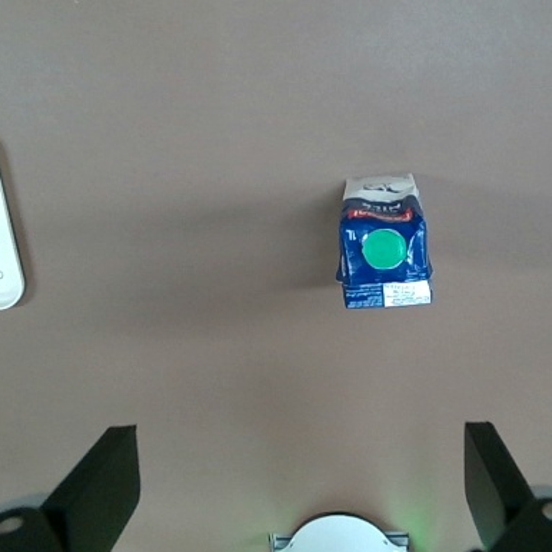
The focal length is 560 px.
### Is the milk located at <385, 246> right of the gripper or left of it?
Right

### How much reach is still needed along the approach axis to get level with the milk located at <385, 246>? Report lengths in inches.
Approx. 11.1 in

